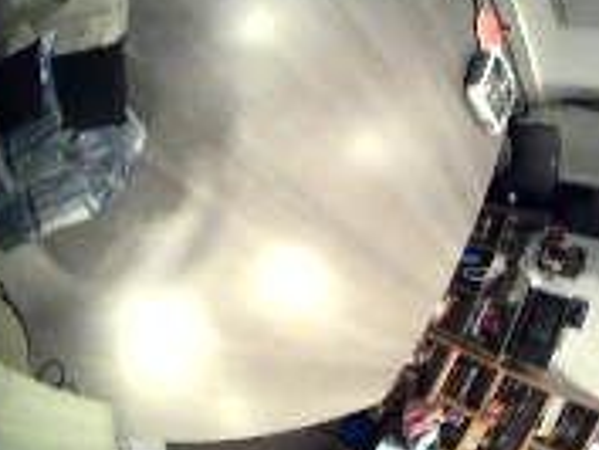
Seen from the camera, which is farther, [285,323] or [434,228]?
[434,228]

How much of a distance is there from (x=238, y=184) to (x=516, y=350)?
6.509 ft

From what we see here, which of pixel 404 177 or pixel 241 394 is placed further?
pixel 404 177

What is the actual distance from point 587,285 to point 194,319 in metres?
2.288

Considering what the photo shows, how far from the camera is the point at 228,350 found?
28.6cm

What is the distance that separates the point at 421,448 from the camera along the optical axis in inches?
36.42

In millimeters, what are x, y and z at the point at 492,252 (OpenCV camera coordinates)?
(1480, 221, 1589)

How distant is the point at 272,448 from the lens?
52.41 inches

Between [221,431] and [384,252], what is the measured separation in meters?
0.357

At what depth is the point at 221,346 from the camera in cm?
28.2

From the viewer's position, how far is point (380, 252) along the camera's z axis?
37.7cm

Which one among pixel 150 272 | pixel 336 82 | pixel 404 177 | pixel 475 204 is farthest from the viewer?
pixel 475 204

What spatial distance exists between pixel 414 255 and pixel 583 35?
1863 mm

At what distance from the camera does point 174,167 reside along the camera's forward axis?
0.230 metres

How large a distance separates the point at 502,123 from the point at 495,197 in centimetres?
174.2

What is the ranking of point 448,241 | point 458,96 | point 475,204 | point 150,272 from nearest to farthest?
point 150,272, point 458,96, point 448,241, point 475,204

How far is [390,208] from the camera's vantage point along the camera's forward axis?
368 mm

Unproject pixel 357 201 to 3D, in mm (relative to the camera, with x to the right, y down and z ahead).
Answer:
(76, -32, 335)

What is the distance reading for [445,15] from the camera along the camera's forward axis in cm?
34.3

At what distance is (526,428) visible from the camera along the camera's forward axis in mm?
951

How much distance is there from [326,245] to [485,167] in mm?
495

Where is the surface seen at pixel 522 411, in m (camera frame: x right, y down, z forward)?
(1.407, 1.339, 1.022)

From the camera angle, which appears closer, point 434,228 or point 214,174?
point 214,174
